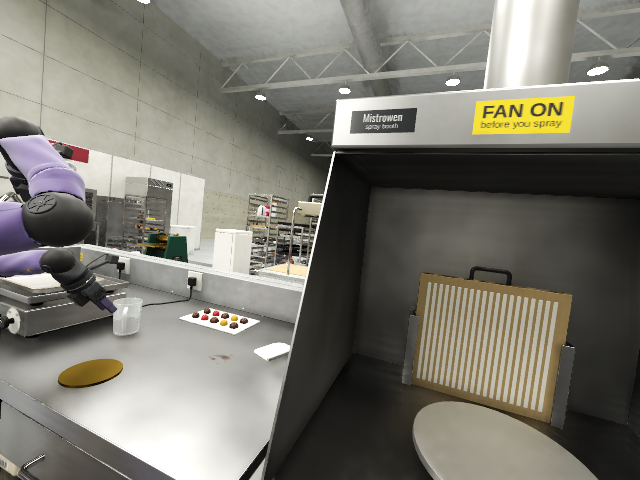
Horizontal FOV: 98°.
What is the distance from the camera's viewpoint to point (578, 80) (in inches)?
493.49

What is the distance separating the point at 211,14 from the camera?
35.367 feet

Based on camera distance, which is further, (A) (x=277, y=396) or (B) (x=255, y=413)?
(A) (x=277, y=396)

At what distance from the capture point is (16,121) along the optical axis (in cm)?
47.7

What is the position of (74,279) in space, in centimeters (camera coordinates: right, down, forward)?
(-61.2, 9.8, 69.1)

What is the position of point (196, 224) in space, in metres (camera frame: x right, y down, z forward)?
(-4.161, -0.522, 9.337)

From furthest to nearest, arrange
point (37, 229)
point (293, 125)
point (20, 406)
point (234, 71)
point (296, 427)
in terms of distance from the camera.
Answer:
point (293, 125), point (234, 71), point (20, 406), point (296, 427), point (37, 229)

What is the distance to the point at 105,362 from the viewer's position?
70.4 cm

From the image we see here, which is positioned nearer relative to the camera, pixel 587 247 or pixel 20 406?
pixel 20 406

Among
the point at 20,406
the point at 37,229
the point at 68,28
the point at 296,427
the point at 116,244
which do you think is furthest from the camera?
the point at 68,28

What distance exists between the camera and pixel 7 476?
106.2 cm

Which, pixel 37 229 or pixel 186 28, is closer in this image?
pixel 37 229

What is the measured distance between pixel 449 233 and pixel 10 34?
465.57 inches

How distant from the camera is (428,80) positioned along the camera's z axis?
13.777 m

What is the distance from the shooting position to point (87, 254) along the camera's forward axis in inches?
62.56

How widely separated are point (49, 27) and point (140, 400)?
1213.1cm

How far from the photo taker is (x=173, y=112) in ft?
38.814

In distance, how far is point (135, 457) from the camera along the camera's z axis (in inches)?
17.96

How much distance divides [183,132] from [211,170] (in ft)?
7.453

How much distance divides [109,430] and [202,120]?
15140 millimetres

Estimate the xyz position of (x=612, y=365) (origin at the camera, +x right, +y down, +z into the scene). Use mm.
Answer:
(699, 300, 662)

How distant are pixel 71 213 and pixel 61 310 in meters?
0.657

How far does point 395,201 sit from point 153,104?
1329.3cm
